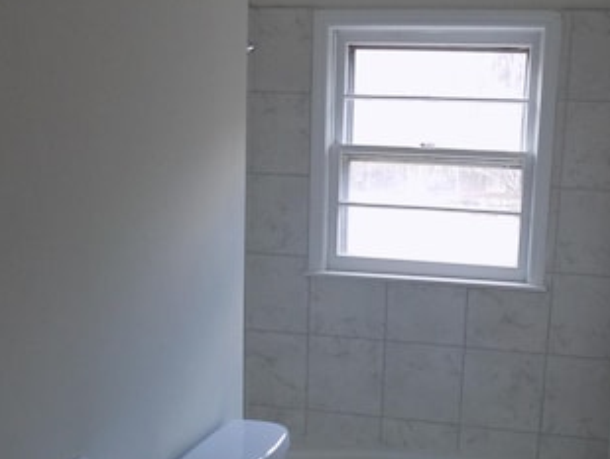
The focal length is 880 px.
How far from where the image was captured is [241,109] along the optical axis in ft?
7.92

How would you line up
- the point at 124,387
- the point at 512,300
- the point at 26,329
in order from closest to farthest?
1. the point at 26,329
2. the point at 124,387
3. the point at 512,300

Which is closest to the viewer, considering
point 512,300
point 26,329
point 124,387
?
point 26,329

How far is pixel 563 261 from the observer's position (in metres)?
3.26

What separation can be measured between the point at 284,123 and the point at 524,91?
941 mm

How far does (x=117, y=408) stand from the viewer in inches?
71.5

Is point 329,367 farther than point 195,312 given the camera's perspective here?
Yes

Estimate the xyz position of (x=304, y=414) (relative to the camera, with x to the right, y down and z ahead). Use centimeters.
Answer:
(0, 78, 364)

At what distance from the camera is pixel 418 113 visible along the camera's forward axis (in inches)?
138

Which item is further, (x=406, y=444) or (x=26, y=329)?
(x=406, y=444)

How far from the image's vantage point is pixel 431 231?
139 inches

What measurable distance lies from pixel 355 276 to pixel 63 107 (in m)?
2.02

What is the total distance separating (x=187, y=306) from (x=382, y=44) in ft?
5.78

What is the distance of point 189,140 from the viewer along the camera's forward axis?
6.94 feet

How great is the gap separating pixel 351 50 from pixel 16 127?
87.2 inches

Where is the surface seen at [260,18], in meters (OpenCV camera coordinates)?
(-0.17, -0.81, 3.54)

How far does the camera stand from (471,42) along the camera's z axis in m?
3.38

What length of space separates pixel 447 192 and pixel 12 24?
2275 millimetres

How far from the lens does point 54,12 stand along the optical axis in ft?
5.23

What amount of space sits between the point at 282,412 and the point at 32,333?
2.23 metres

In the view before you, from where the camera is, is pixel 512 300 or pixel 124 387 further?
pixel 512 300

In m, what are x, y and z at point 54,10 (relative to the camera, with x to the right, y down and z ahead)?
(-0.43, -0.37, 1.59)

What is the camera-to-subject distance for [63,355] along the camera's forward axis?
164 cm
